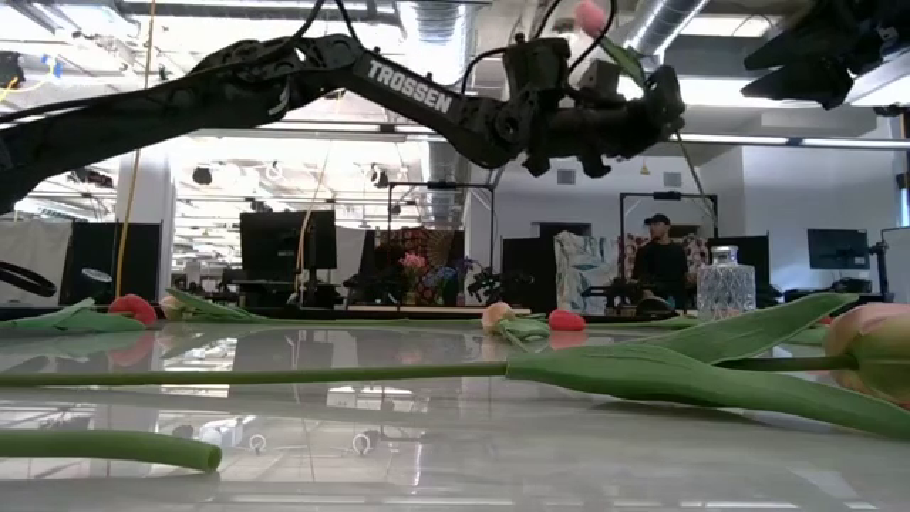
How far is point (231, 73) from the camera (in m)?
0.42
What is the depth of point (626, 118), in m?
0.54
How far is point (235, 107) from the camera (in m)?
0.43
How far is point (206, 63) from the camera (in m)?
0.41
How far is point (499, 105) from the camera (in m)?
0.49
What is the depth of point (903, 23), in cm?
38.8
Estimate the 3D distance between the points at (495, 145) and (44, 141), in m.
0.40
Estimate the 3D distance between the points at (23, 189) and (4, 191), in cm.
2.3
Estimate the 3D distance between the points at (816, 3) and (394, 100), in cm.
38.3
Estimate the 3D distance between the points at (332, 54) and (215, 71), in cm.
10.7
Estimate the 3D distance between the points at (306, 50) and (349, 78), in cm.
4.8
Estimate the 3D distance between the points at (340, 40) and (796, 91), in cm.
45.6
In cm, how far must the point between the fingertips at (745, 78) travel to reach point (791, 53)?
5.1
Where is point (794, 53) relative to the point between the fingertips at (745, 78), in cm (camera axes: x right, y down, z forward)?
0.9, -0.2, -5.2
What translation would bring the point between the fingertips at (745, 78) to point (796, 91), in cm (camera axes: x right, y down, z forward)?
5.5, 1.0, 0.7
